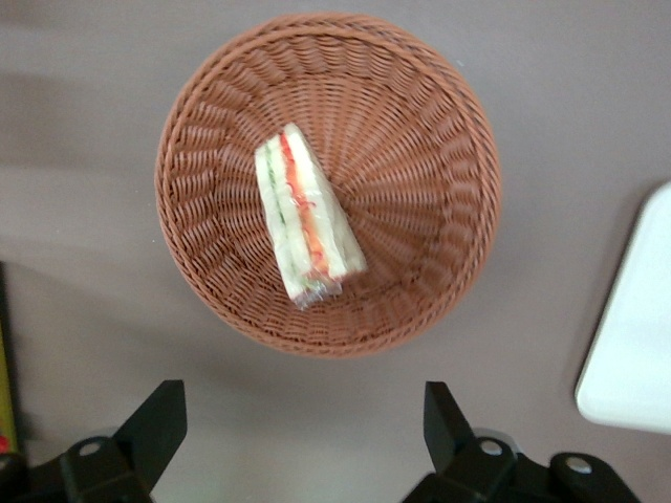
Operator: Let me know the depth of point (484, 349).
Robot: 43.7 cm
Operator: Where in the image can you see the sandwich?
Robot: (306, 224)
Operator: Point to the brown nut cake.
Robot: I'd need a view that shows the brown nut cake, and this one doesn't.
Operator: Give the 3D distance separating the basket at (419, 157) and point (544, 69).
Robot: 12.9 cm
